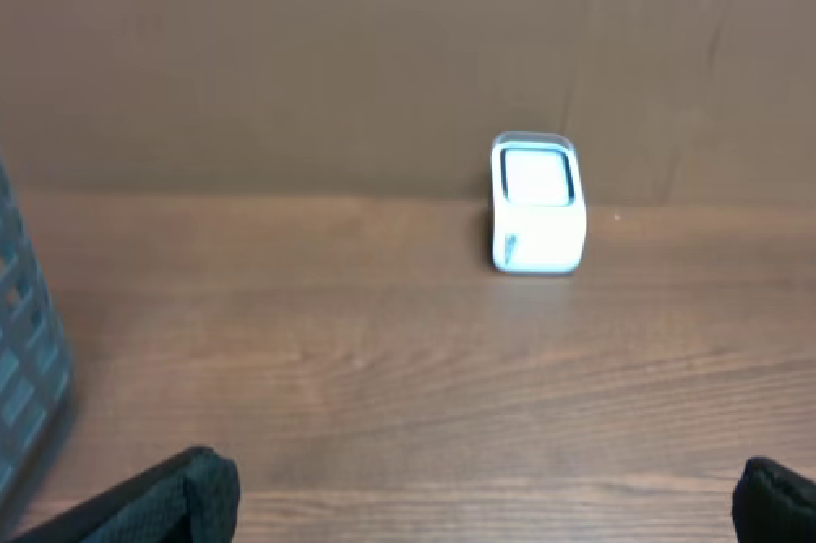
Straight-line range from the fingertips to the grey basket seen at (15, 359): 12 inches.
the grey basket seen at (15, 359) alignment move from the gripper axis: 10 inches to the left; 3 inches down.
